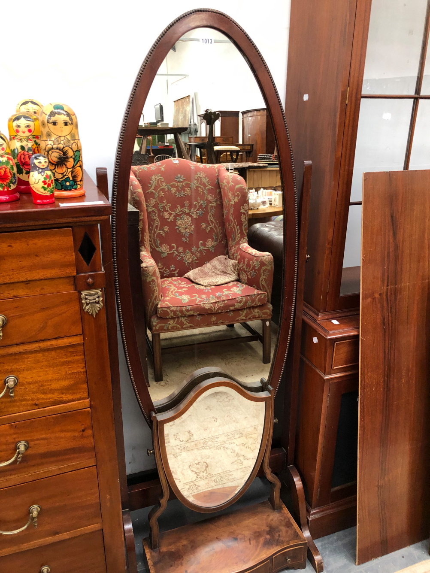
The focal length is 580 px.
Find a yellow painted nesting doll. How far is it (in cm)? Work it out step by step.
Pixel: (62, 149)
Edges: (54, 103), (72, 196)
Span in pixels = sqrt((72 - 54)**2 + (196 - 103)**2) = 95 px
Real span ~ 25.3 cm
Depth = focal length * real span / span in pixels = 580 * 25.3 / 95 = 154.5 cm
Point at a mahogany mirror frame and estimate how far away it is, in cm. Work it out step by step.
Pixel: (123, 189)
Edges: (149, 424), (209, 8)
Span in pixels = sqrt((209 - 149)**2 + (424 - 8)**2) = 420 px
Real span ~ 129.7 cm
Depth = focal length * real span / span in pixels = 580 * 129.7 / 420 = 179.1 cm
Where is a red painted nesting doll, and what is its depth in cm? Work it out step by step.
Pixel: (23, 145)
Edges: (23, 113), (23, 192)
Span in pixels = 192 - 113 = 79 px
Real span ~ 21.8 cm
Depth = focal length * real span / span in pixels = 580 * 21.8 / 79 = 160.1 cm
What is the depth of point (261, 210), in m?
1.965
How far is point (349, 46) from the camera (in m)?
1.786
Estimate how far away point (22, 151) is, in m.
1.597
